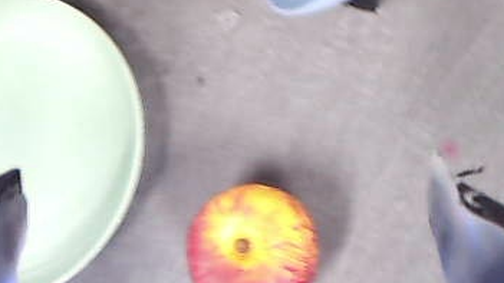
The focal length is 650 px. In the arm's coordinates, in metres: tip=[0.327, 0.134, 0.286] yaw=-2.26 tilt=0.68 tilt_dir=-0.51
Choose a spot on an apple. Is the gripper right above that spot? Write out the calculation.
Apple: at (253, 249)
Spot straight below the gripper: (285, 230)
Offset right in the image ≈ -0.017 m
Offset up in the image ≈ -0.010 m
Image right, in the arm's axes = (cos(yaw), sin(yaw)) = (cos(-2.26), sin(-2.26)) = (-0.636, -0.772)
Image up, in the arm's axes = (-sin(yaw), cos(yaw)) = (0.772, -0.636)
Move = offset right · image right + offset up · image up = -0.017 · (-0.636, -0.772) + (-0.010) · (0.772, -0.636) = (0.003, 0.019) m
Goal = tip + move = (0.327, 0.134) + (0.003, 0.019) = (0.330, 0.153) m
Length of the move = √(0.003² + 0.019²) = 0.019 m
Lined up (within 0.02 m)? 0.019 < 0.02, so yes
